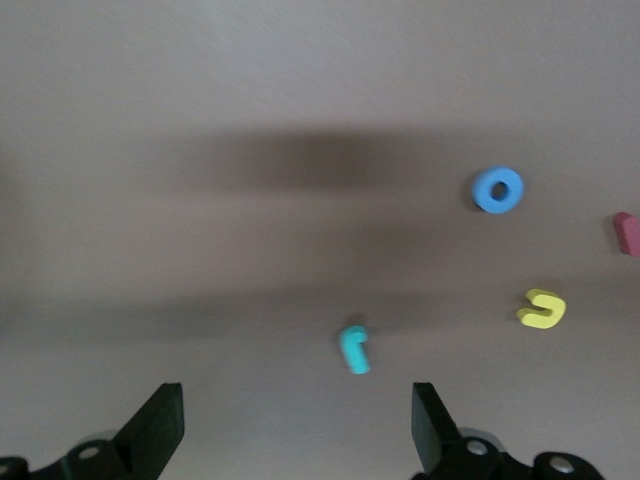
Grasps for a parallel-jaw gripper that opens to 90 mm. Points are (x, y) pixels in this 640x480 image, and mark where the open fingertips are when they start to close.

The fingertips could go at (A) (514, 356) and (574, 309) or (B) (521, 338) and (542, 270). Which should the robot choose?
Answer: B

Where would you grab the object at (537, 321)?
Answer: [[508, 332], [569, 281]]

